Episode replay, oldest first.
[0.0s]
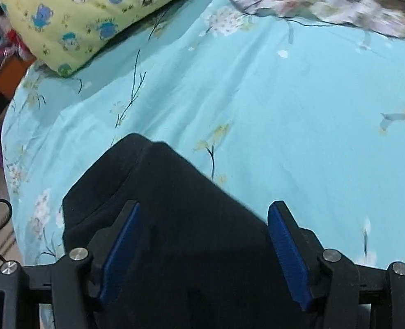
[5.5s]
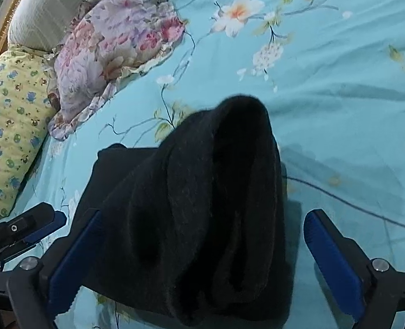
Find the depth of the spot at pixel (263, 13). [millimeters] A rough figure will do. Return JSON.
{"estimate_mm": 312}
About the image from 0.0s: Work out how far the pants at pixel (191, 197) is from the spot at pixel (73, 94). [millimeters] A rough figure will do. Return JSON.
{"estimate_mm": 275}
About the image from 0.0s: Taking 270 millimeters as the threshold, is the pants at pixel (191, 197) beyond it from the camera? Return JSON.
{"estimate": false}
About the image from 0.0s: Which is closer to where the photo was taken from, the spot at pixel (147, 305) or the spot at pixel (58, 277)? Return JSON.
{"estimate": "spot at pixel (58, 277)"}
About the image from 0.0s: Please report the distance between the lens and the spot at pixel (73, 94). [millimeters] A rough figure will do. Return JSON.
{"estimate_mm": 328}
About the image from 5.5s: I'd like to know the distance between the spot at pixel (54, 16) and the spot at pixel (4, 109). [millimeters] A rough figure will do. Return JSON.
{"estimate_mm": 313}
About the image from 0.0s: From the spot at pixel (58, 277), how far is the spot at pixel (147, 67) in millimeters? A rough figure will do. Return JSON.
{"estimate_mm": 296}
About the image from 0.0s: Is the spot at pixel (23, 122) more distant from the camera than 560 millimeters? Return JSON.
{"estimate": false}
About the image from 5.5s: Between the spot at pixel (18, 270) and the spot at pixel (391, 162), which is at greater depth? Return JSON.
{"estimate": "spot at pixel (391, 162)"}
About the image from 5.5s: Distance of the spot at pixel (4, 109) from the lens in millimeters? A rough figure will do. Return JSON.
{"estimate_mm": 572}
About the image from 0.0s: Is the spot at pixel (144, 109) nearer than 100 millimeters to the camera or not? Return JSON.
{"estimate": false}
